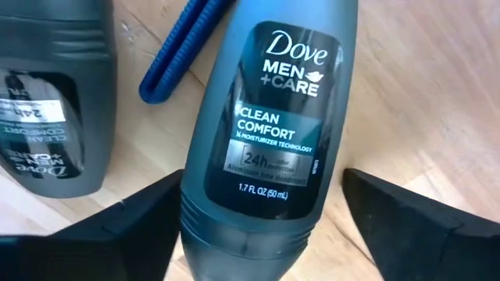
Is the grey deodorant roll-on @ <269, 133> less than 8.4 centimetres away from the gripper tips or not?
Yes.

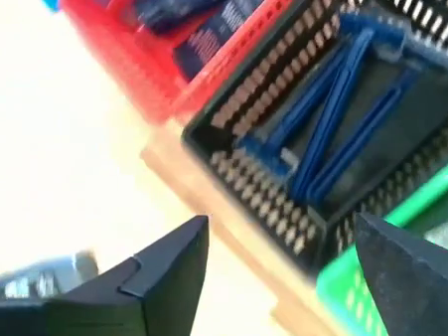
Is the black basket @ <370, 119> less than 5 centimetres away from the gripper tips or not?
No.

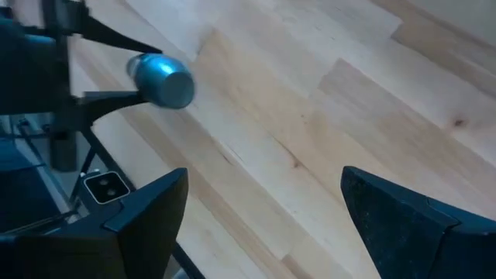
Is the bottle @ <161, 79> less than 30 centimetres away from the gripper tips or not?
Yes.

